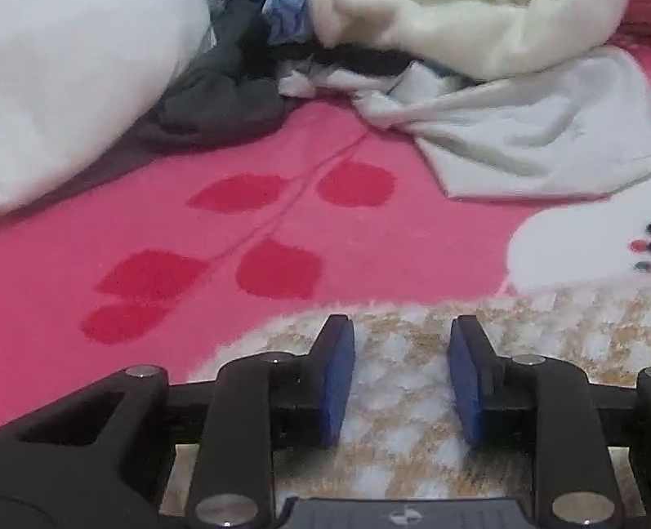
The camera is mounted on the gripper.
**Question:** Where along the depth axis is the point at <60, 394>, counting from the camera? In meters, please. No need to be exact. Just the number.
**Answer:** 0.25

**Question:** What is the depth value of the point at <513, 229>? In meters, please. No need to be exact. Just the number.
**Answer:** 0.32

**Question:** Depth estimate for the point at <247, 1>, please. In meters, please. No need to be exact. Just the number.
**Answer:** 0.46

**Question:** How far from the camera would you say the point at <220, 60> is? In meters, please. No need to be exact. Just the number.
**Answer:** 0.42

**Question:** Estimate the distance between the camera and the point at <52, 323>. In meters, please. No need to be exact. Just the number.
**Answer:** 0.28

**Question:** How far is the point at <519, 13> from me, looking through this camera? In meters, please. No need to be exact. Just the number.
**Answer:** 0.36

